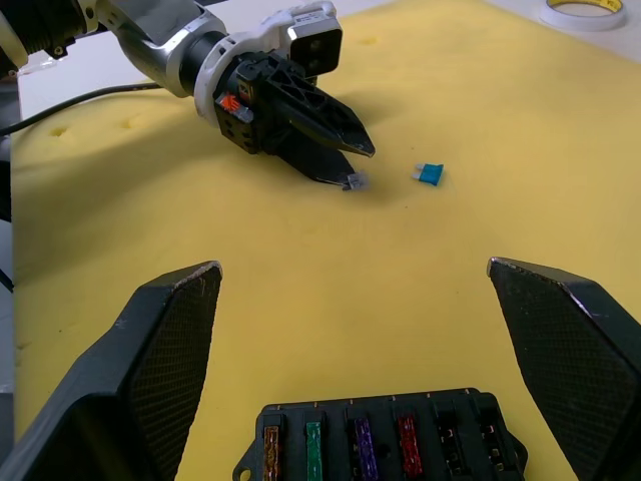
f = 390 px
**Question:** Could you figure out which of pixel (x=533, y=29) and pixel (x=191, y=318) is farther away?
**Answer:** pixel (x=533, y=29)

**Question:** What's the straight distance from pixel (x=533, y=29) over to pixel (x=153, y=463)?
**Answer:** 48.8 cm

**Question:** Estimate how far from the lens pixel (x=224, y=69) is.
**Answer:** 24.9 cm

**Question:** What's the 3D distance pixel (x=534, y=343) to pixel (x=191, y=379)?
**Answer:** 7.3 cm

**Question:** From the camera's point of view, is pixel (x=153, y=463) or pixel (x=534, y=343) farther away?
**Answer:** pixel (x=534, y=343)

